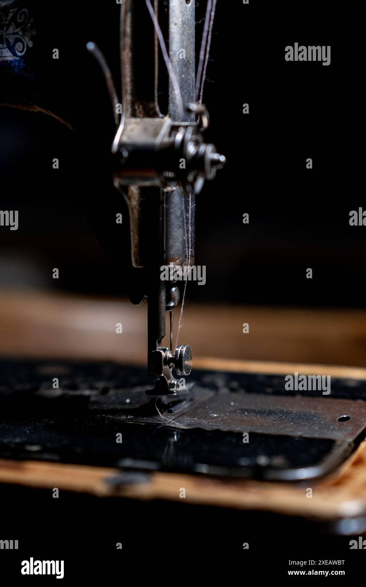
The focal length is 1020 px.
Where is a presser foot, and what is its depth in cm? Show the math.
Pixel: (167, 368)
Edge pixels: (162, 395), (179, 344)
Size in pixels = √((179 − 162)² + (395 − 344)²) = 54 px
Physical size ≈ 2.5 cm
Distance = focal length × physical size / size in pixels = 1020 × 2.5 / 54 = 47.2 cm
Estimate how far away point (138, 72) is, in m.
0.450
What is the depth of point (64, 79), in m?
0.484
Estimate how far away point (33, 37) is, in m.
0.487
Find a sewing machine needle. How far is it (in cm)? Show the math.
Pixel: (171, 329)
Edge pixels: (171, 310), (171, 350)
Size in pixels = 350 − 310 = 40 px
Physical size ≈ 1.9 cm
Distance = focal length × physical size / size in pixels = 1020 × 1.9 / 40 = 48.5 cm
